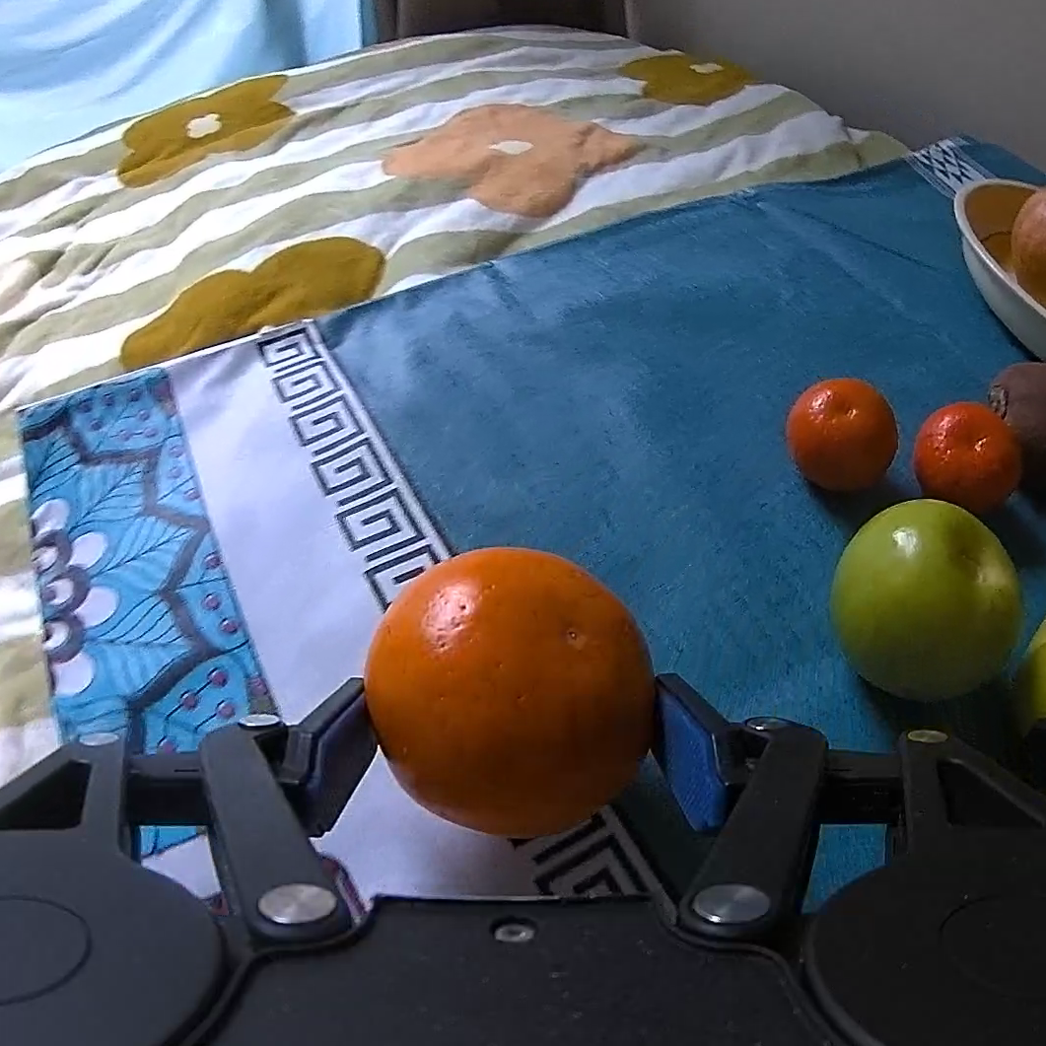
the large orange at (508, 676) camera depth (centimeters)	13
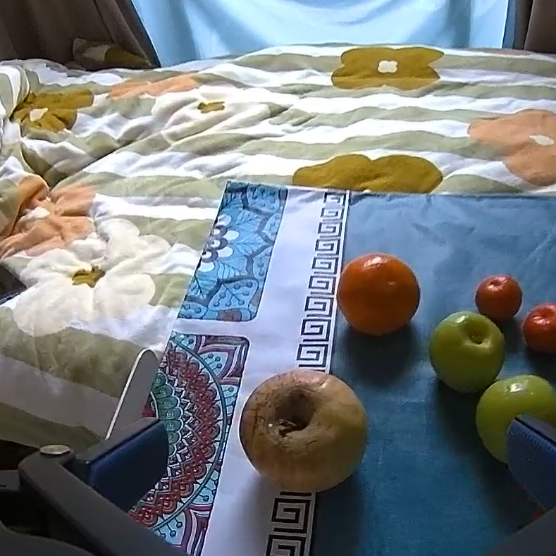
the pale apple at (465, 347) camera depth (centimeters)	33
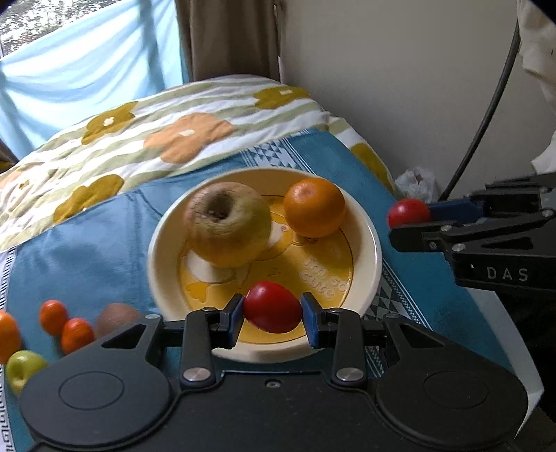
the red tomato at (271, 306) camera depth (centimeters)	13
